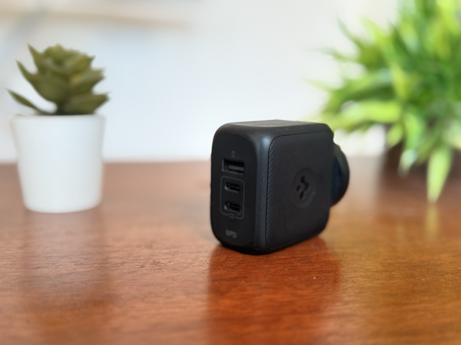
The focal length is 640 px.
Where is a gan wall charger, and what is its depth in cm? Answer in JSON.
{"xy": [274, 183], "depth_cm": 31.3}
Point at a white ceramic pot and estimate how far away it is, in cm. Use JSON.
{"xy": [59, 161], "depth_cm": 38.6}
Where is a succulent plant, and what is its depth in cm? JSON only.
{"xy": [63, 81], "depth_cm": 38.6}
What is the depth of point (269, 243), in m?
0.318
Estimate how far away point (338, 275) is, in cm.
30.5
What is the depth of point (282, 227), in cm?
32.2
